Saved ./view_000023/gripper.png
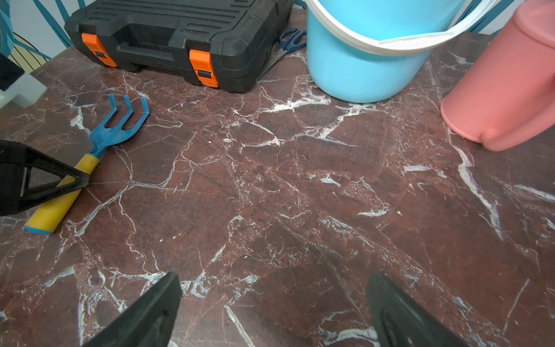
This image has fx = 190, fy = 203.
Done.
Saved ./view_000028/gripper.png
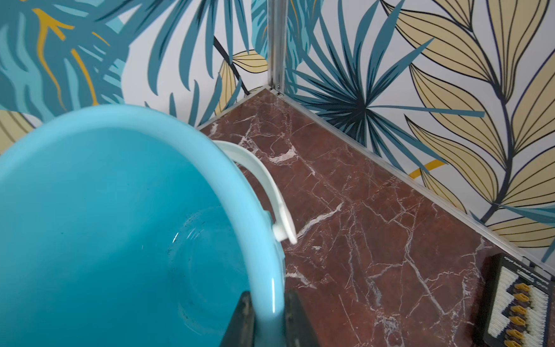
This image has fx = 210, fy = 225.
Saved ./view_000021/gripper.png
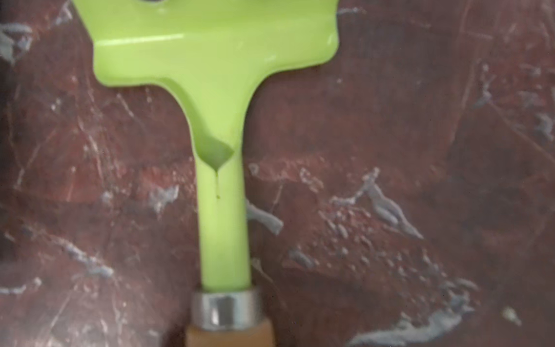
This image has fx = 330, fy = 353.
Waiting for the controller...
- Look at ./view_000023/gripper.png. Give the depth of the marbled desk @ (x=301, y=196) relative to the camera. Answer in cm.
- roughly 24.4 cm
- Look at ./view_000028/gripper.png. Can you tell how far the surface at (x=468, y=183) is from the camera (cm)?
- roughly 43.0 cm
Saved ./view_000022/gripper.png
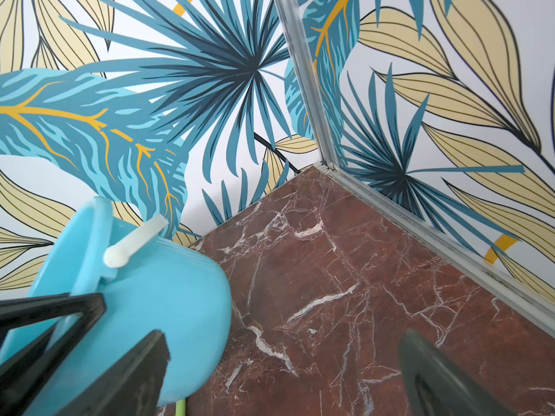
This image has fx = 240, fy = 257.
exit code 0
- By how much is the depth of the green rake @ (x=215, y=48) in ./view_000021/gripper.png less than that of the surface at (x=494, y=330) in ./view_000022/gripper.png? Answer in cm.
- 19.6 cm
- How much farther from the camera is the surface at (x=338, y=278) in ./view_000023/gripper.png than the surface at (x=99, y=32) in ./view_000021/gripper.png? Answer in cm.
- 11.1 cm
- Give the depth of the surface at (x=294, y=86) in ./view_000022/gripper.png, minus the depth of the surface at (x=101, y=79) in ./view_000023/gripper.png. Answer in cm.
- 20.8 cm
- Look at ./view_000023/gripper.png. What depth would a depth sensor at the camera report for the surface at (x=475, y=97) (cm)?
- roughly 23.9 cm
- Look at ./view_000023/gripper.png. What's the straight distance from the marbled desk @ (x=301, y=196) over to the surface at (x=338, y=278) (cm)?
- roughly 9.2 cm
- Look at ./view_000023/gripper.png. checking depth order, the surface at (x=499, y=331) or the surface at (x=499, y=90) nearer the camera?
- the surface at (x=499, y=331)
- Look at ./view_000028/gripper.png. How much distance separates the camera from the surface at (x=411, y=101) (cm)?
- roughly 41.8 cm
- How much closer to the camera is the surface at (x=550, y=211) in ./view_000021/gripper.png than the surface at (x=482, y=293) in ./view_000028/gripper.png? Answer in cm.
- 23.0 cm
